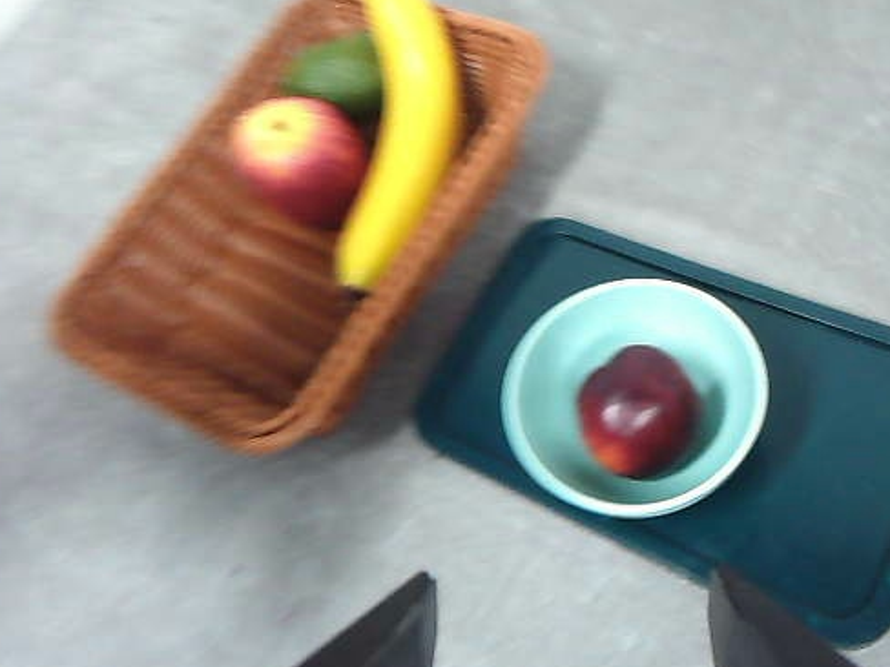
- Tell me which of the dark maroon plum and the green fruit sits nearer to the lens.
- The dark maroon plum is closer to the camera.
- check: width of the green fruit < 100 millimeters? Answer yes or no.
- yes
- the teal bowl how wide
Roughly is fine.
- Close to 125 millimeters.
